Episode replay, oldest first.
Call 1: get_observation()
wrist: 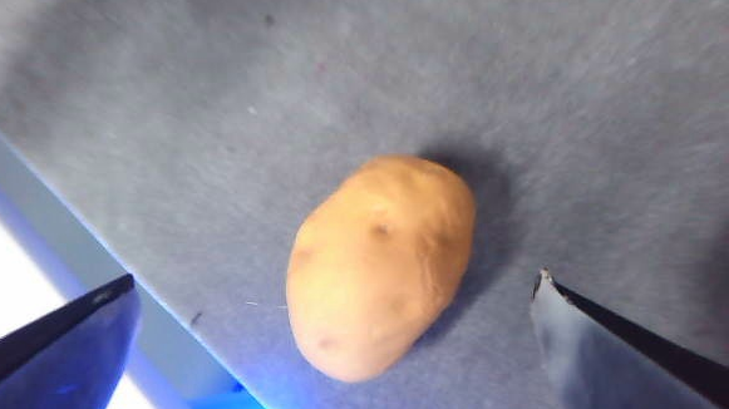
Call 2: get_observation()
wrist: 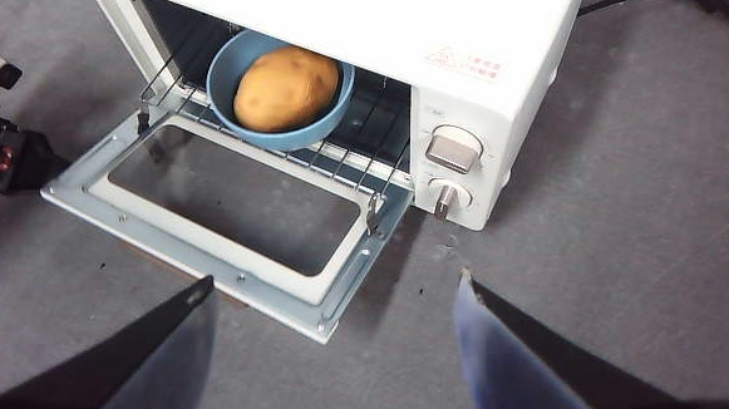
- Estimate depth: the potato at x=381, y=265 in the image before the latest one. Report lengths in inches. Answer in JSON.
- {"result_in": 7.7}
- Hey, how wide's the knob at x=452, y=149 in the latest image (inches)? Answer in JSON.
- {"result_in": 1.4}
